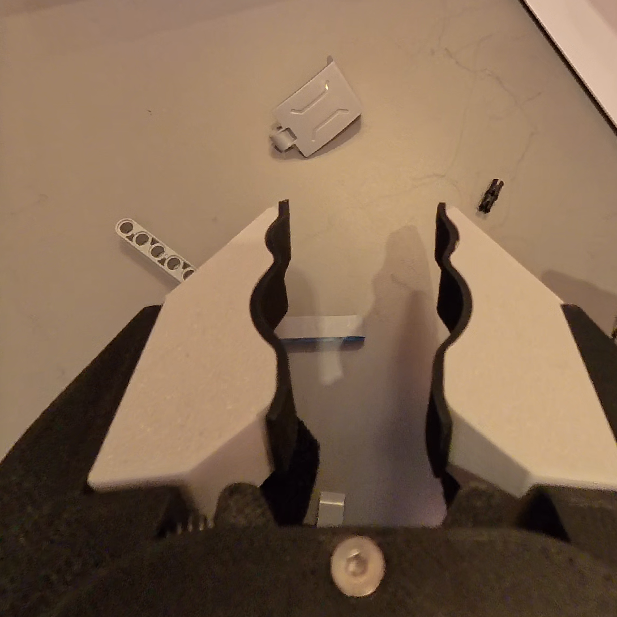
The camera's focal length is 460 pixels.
In this image, which is closer: the grey table near (172, 72) or pixel (521, 324)?
pixel (521, 324)
Pixel (480, 367) or pixel (578, 577): which one is nearer the camera?
pixel (578, 577)
depth of pixel (82, 30) relative to pixel (9, 526), how much more
Give it in mm.
approx. 148 millimeters
Estimate the camera's range to pixel (67, 120). Give it in mm.
approx. 202 millimeters
If you measured straight from pixel (521, 324) to pixel (67, 120) with a ruler, what would you get (mm)?
approx. 204 millimeters
